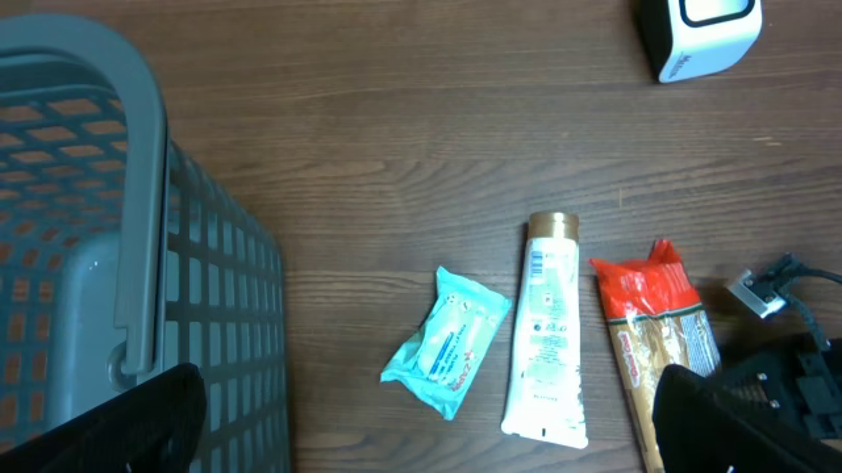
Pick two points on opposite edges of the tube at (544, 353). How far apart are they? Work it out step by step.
True size ≈ 21.1 cm
Edges: (544, 213), (544, 440)
Size in pixels = 440 − 213 = 227 px
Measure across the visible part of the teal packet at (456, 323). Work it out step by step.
True size ≈ 12.3 cm
Edges: (417, 396), (478, 283)
Size in pixels = √((478 − 417)² + (396 − 283)²) = 128 px
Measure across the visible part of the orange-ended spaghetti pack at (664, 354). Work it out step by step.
True size ≈ 8.7 cm
Edges: (619, 367), (713, 341)
Size in pixels = √((713 − 619)² + (367 − 341)²) = 98 px
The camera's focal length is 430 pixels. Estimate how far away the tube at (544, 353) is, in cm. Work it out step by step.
Distance = focal length × true size ÷ size in pixels = 430 × 21.1 ÷ 227 = 40.0 cm
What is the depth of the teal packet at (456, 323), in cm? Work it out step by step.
Distance = focal length × true size ÷ size in pixels = 430 × 12.3 ÷ 128 = 41.3 cm
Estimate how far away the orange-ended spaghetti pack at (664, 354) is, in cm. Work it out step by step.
Distance = focal length × true size ÷ size in pixels = 430 × 8.7 ÷ 98 = 38.2 cm
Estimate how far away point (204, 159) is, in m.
0.49
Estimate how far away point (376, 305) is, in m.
0.45
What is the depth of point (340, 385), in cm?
43.1
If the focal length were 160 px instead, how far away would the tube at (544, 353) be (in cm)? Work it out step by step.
Distance = focal length × true size ÷ size in pixels = 160 × 21.1 ÷ 227 = 14.9 cm
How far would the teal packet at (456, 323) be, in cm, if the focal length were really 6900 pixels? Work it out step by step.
Distance = focal length × true size ÷ size in pixels = 6900 × 12.3 ÷ 128 = 663.0 cm
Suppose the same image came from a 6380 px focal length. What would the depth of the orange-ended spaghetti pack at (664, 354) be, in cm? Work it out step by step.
Distance = focal length × true size ÷ size in pixels = 6380 × 8.7 ÷ 98 = 566.4 cm
